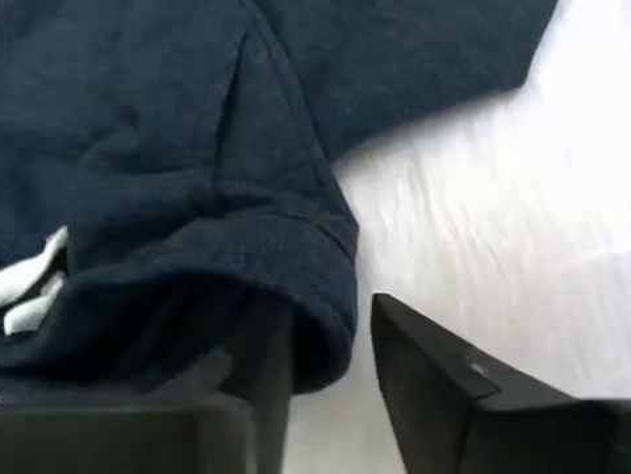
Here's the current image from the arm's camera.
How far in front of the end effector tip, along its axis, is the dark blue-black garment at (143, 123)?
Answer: 63 mm.
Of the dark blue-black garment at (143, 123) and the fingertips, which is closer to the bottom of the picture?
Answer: The fingertips.
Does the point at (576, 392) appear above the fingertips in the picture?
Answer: No.
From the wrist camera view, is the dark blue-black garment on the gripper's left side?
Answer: Yes.
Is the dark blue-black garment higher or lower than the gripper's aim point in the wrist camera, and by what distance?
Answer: Up 43 mm.
